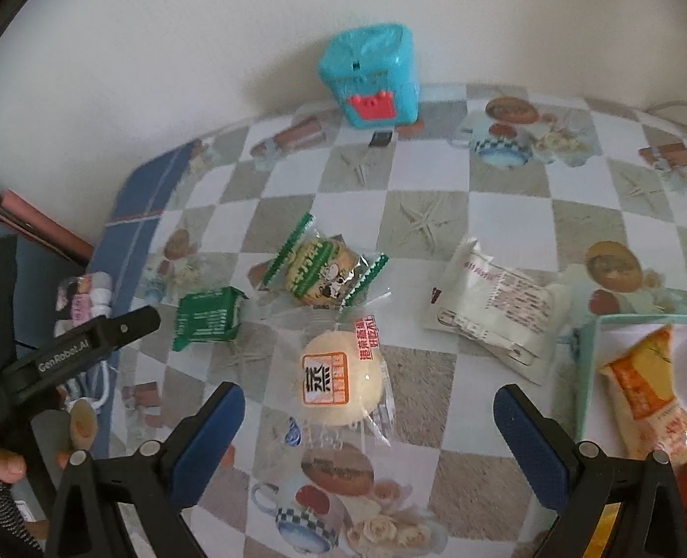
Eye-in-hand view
Operator: I want to know how far the surface at (299,47) is from the camera.
Robot: 10.4 inches
Operator: Which is nearer to us in this shot, the surface at (187,237) or the surface at (485,316)?
Robot: the surface at (485,316)
Operator: What depth does the camera see the light-green tray at?
Robot: 4.6 inches
